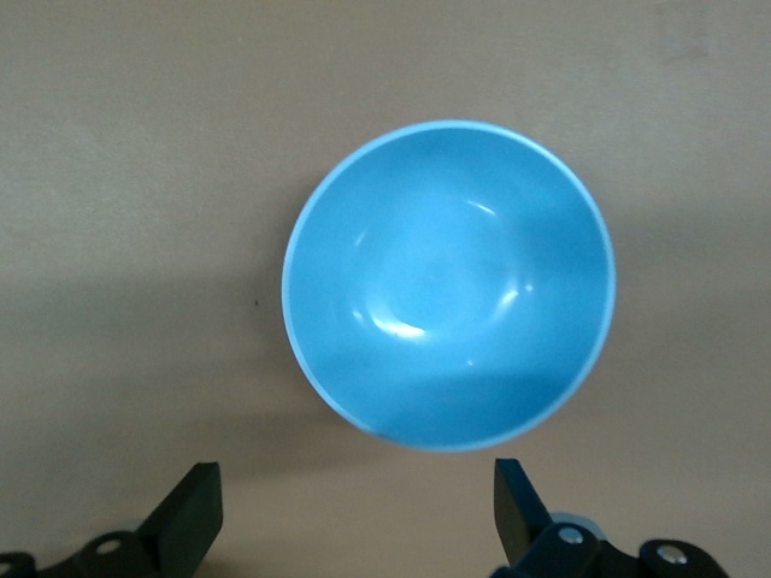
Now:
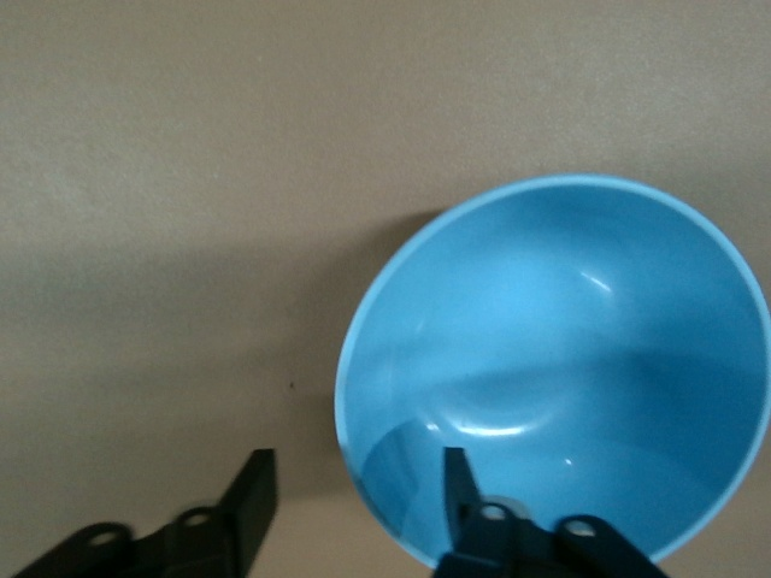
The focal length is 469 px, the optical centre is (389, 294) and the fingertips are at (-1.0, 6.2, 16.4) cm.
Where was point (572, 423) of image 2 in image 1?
[473, 324]
